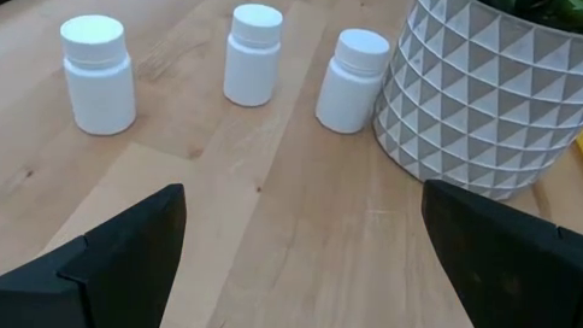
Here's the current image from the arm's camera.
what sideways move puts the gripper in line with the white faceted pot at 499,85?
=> right 11.7 cm
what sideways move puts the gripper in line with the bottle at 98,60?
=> left 10.9 cm
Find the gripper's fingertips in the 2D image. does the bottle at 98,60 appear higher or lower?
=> higher
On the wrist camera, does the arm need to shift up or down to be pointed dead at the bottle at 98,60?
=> up
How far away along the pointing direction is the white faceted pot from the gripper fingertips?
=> approx. 11.1 cm
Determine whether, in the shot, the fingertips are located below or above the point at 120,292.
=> above
